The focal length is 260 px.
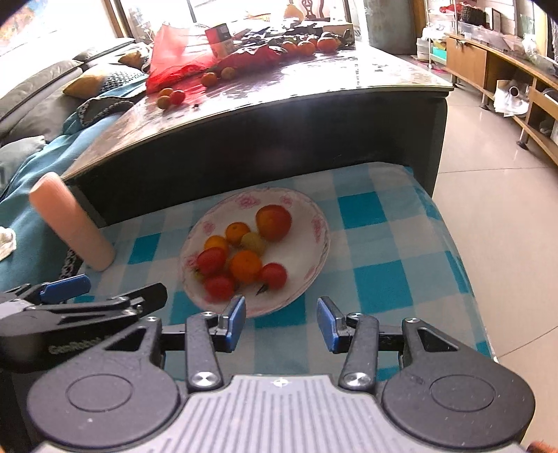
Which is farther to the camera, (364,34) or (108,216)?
(364,34)

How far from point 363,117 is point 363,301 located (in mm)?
233

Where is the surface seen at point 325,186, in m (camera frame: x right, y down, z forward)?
(0.065, -0.081, 0.364)

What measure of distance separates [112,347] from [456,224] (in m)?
0.777

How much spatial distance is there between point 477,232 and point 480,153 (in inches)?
18.40

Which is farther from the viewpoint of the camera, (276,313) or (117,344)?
(276,313)

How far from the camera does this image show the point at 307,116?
0.992ft

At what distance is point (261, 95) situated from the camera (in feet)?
0.976

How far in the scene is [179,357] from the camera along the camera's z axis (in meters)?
0.259

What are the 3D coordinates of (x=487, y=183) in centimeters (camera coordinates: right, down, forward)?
(71.9, -20.5, 67.1)

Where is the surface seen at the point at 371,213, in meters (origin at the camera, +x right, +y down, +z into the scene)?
(0.118, -0.038, 0.320)

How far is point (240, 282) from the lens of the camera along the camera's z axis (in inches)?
11.15

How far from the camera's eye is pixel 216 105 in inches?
12.44

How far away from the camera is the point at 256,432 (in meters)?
0.041

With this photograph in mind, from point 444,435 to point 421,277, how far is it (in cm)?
24.8

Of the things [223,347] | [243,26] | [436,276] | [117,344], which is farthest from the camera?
[243,26]

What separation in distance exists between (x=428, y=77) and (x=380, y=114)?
0.331 feet

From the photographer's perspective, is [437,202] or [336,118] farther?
[437,202]

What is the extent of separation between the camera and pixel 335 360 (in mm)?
225

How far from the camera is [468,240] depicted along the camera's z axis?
1.864 feet

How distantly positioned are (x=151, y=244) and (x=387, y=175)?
15.08 inches

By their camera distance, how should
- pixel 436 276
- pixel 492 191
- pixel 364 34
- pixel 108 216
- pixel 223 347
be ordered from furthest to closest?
1. pixel 364 34
2. pixel 492 191
3. pixel 108 216
4. pixel 436 276
5. pixel 223 347

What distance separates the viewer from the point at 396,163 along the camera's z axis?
363 millimetres
